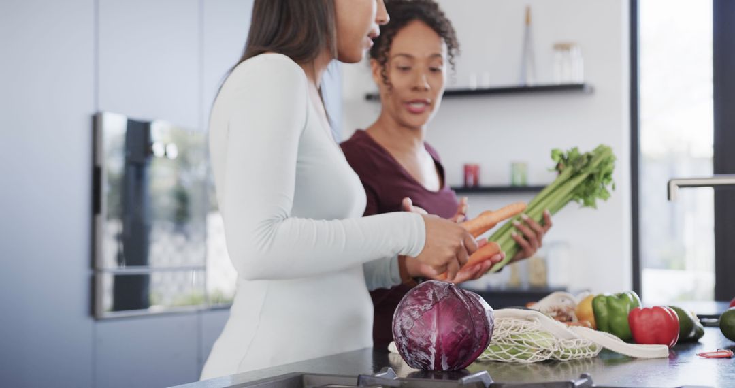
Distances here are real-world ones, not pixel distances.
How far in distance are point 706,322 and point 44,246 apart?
2.01 metres

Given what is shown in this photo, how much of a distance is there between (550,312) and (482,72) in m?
3.17

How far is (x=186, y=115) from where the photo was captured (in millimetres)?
3445

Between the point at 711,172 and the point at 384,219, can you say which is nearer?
the point at 384,219

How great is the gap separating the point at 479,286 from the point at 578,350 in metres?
3.16

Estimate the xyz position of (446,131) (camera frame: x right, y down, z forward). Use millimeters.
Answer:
(442, -351, 4715)

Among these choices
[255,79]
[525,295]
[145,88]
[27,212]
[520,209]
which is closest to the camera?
[255,79]

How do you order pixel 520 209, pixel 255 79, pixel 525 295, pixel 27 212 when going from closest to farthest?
1. pixel 255 79
2. pixel 520 209
3. pixel 27 212
4. pixel 525 295

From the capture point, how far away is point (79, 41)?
2.91m

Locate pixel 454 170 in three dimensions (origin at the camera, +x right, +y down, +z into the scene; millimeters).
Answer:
(482, -130, 4695)

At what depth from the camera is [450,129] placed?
4.71 metres

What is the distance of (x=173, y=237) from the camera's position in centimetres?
334

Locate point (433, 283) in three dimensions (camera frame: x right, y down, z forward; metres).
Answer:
(0.08, 0.11, 1.07)

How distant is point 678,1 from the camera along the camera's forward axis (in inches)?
178

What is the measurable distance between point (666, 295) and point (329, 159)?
3.61 m

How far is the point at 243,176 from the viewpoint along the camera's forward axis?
1.18m

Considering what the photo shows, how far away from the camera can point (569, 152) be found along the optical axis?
2.01 meters

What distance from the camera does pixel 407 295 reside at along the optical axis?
1083 millimetres

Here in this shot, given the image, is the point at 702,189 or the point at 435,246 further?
the point at 702,189

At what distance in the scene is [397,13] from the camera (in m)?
2.25

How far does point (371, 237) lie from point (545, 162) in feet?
11.2

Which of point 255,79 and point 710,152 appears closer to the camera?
point 255,79

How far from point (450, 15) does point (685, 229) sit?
1.72 m
